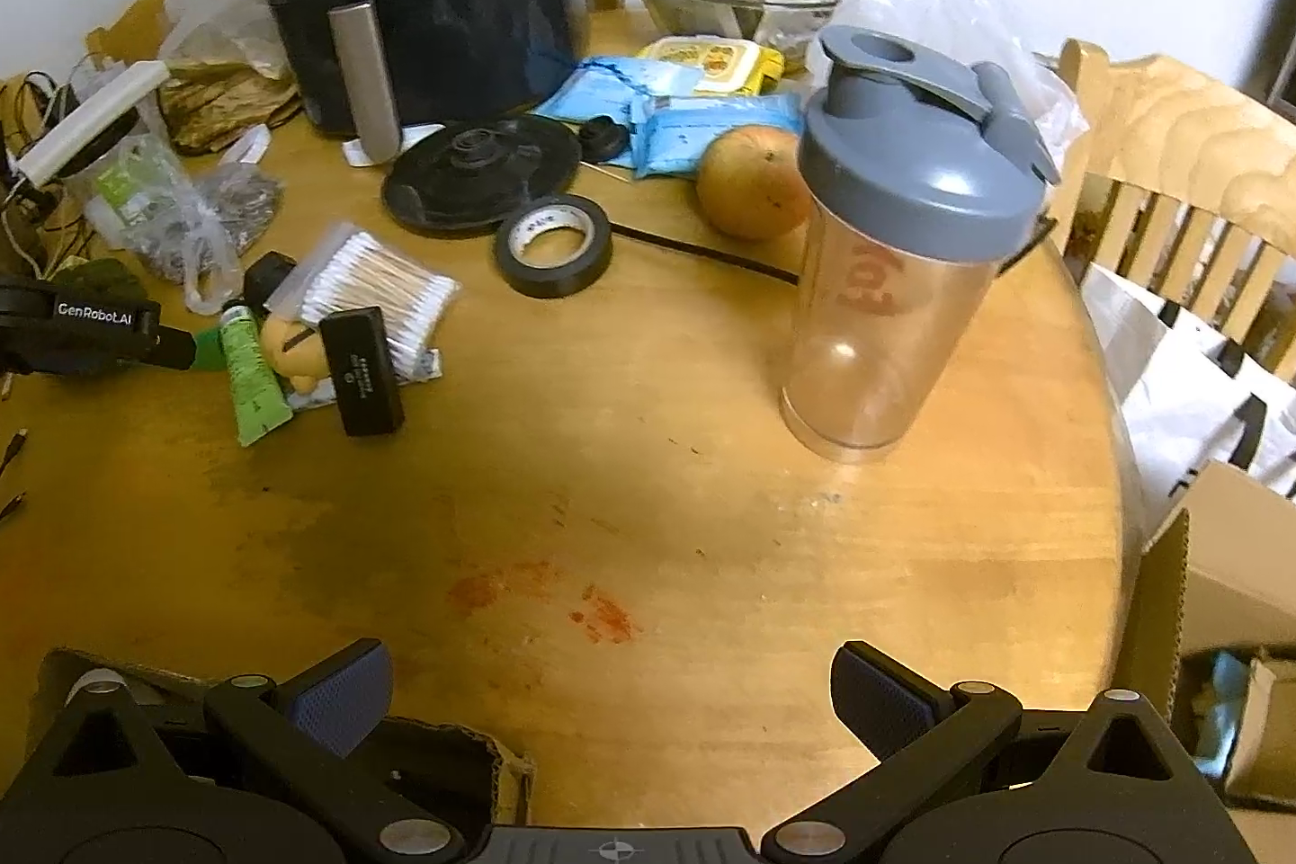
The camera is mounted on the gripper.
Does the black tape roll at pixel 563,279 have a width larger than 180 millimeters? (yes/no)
no
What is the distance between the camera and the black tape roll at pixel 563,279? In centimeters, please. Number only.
38.6
